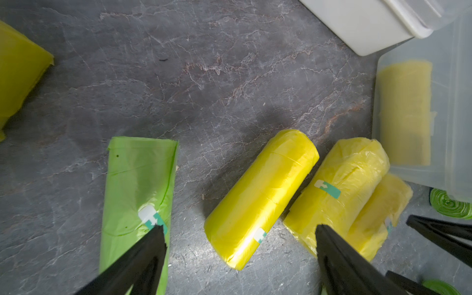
- How far ahead, along the approach direction, is the green roll located at (138,183) from the gripper fingers?
1: 3.1 cm 2: 5.6 cm
- 1
- Operator here: in the gripper camera, should I jog up or down to aim at the green roll located at (138,183)?
1: up 2: down
- 1
- Estimate how far the green roll located at (138,183) sits to the left or right of the gripper tips.
1: left: 7.1 cm 2: right: 7.1 cm
- 1
